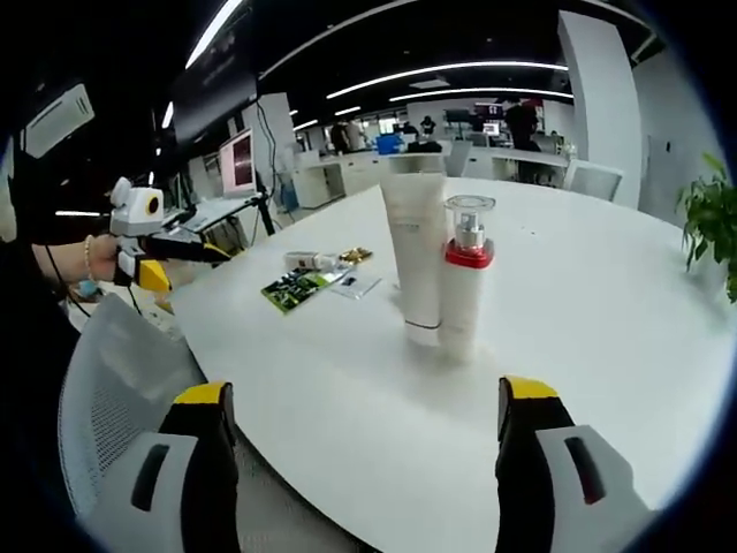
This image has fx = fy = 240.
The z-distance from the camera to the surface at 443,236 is 19 centimetres.
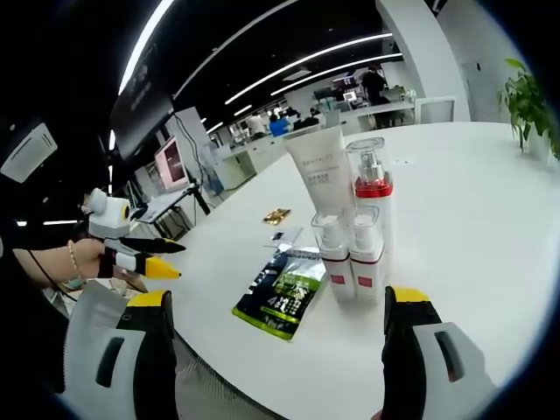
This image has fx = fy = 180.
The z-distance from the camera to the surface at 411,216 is 26 centimetres.
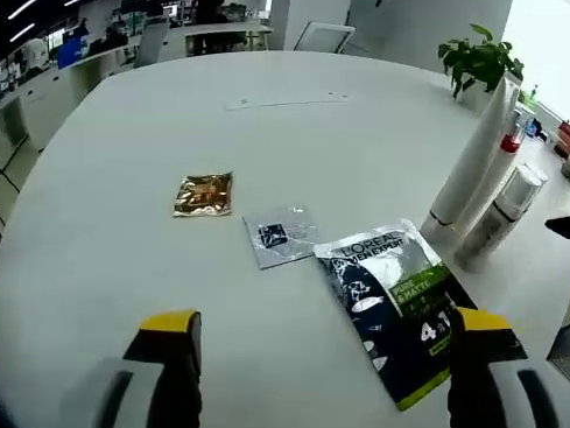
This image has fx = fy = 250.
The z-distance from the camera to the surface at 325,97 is 49 centimetres.
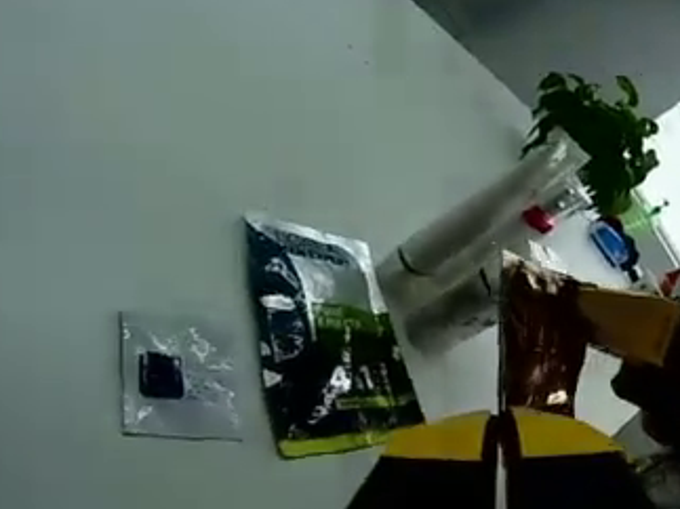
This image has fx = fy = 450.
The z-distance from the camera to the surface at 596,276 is 92 centimetres.
